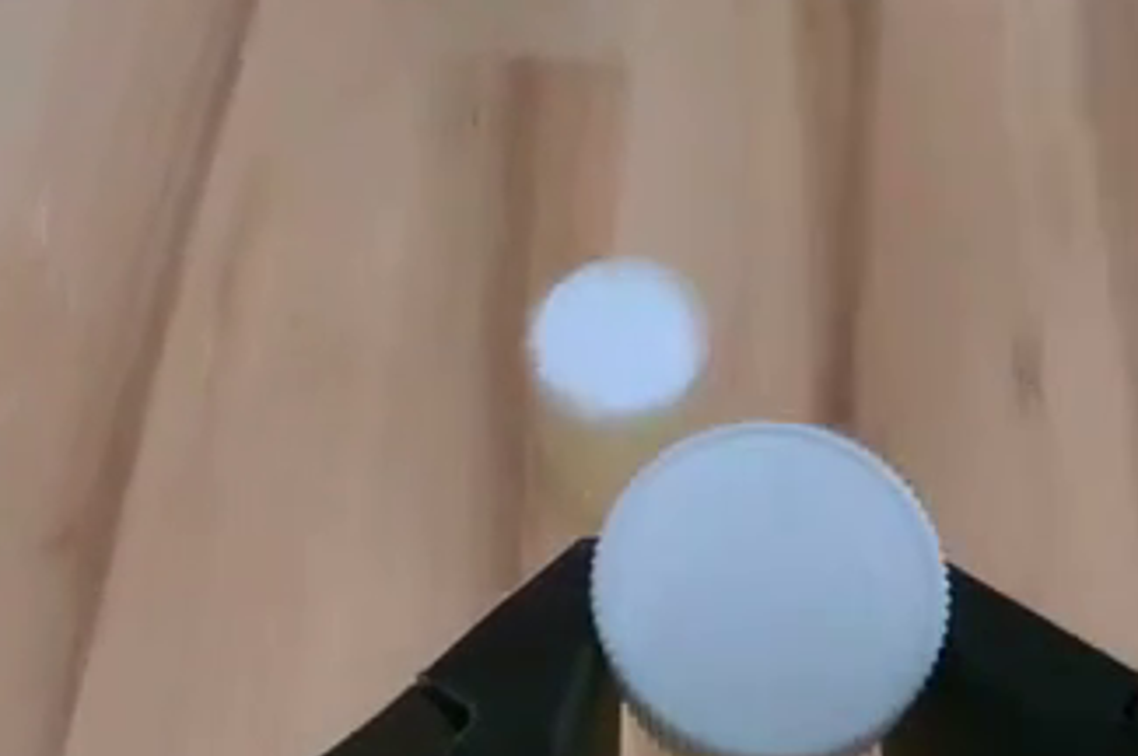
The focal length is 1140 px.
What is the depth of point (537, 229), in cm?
25.4
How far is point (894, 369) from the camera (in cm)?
24.3
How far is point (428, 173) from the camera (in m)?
0.259
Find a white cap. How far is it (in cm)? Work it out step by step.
Pixel: (772, 603)
Edges: (618, 673), (928, 518)
Span in pixels = √((928 - 618)² + (673 - 518)²) = 347 px
Actual span ≈ 2.6 cm
Distance = focal length × actual span / span in pixels = 1140 × 2.6 / 347 = 8.5 cm
